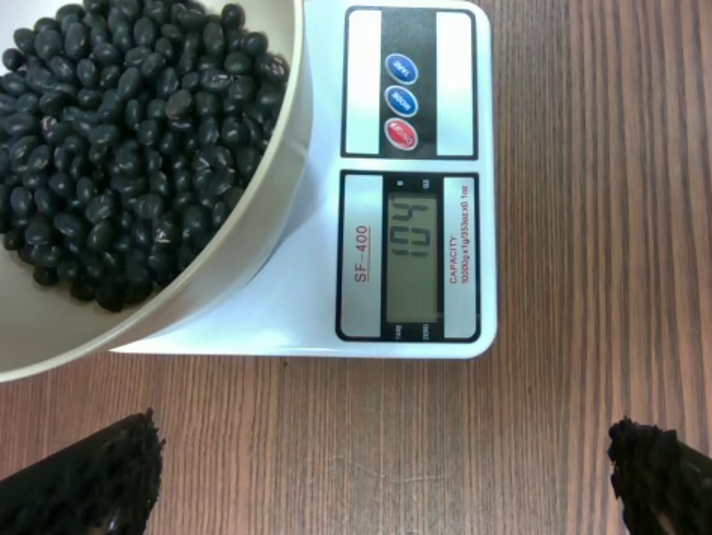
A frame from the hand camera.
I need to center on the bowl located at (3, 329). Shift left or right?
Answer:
left
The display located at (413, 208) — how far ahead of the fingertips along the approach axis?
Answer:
0.116 m
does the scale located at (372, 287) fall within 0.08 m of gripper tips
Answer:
no
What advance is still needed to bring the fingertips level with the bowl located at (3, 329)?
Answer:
0.062 m
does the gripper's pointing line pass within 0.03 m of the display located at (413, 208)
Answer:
yes
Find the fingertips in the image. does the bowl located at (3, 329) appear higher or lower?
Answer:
higher
